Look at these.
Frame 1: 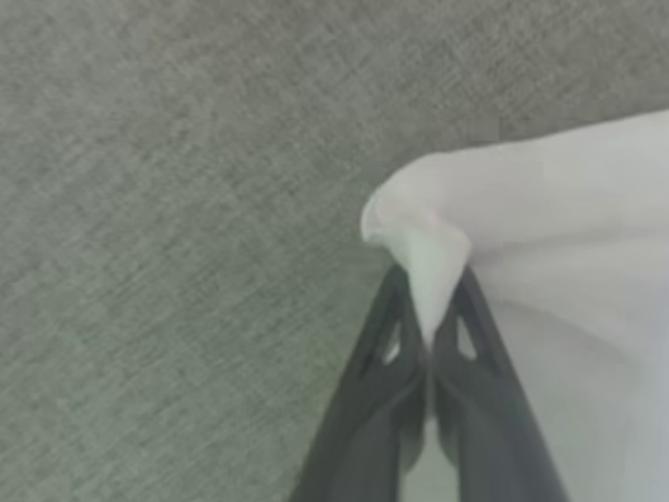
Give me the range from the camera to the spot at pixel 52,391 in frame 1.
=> 11.2 centimetres
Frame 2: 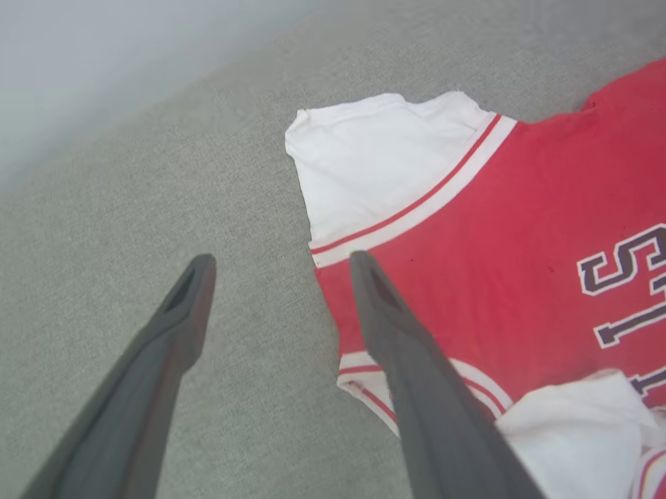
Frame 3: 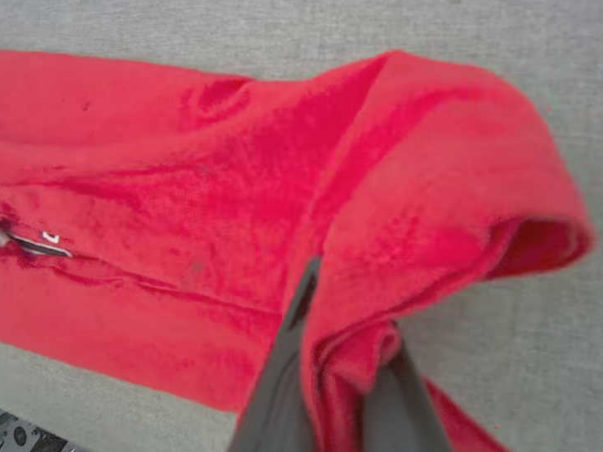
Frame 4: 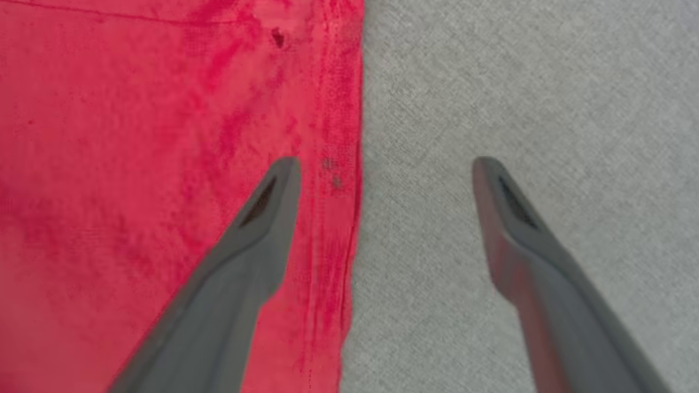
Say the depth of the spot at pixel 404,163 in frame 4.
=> 19.3 centimetres
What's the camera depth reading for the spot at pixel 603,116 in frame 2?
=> 25.2 centimetres
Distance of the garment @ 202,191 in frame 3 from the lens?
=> 17.6 centimetres
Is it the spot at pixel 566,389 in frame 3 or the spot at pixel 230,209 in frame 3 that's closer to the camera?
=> the spot at pixel 566,389 in frame 3
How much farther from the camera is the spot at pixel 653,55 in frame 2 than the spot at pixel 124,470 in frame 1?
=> 15.8 centimetres
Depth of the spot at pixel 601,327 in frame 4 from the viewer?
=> 6.5 centimetres
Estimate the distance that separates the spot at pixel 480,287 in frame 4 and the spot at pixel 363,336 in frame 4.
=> 6.1 centimetres
